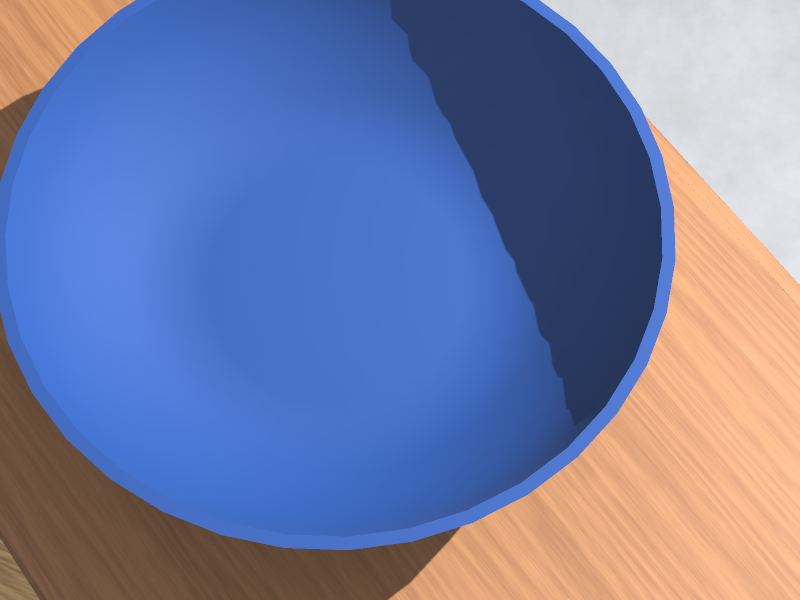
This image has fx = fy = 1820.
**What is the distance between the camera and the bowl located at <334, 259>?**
44.7 cm.

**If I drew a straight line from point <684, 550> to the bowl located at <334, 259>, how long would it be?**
10.9 cm.

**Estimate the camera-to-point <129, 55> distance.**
44.3 cm.

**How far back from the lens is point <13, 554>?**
90.5 cm.

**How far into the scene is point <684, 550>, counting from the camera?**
42.0 cm.

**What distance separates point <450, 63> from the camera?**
45.6 cm.

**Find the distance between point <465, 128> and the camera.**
45.7 cm.

